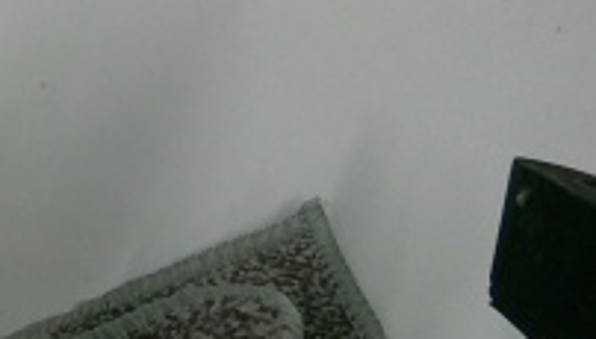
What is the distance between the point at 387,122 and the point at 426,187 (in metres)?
0.018

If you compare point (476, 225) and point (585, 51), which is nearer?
point (476, 225)

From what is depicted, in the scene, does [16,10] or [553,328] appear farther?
[16,10]

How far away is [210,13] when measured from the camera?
0.166 m

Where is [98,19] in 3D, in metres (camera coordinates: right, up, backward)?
(-0.051, 0.039, -0.159)

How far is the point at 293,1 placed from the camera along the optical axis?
0.173 metres

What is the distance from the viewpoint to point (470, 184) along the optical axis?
16.6 centimetres

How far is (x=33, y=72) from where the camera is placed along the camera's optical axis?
150 millimetres

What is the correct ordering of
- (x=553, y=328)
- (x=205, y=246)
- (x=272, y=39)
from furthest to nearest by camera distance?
(x=272, y=39), (x=205, y=246), (x=553, y=328)

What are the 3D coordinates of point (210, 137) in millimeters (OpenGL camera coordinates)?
(-21, 8, -155)

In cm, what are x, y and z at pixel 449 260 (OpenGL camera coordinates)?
(3.4, -2.1, -15.8)

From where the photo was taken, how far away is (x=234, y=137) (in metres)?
0.156

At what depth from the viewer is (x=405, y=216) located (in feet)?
0.521

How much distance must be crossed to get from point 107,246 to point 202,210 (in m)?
0.023

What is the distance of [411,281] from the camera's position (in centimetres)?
15.4

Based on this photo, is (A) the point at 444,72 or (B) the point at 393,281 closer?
(B) the point at 393,281

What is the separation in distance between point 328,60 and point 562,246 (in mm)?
92

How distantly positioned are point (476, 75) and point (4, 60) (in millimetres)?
121

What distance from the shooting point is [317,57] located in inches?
6.64

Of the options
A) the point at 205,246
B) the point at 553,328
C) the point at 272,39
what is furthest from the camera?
the point at 272,39

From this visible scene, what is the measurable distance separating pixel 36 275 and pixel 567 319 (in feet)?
0.332

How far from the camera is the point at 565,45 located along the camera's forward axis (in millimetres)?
186

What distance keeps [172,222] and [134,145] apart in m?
0.021
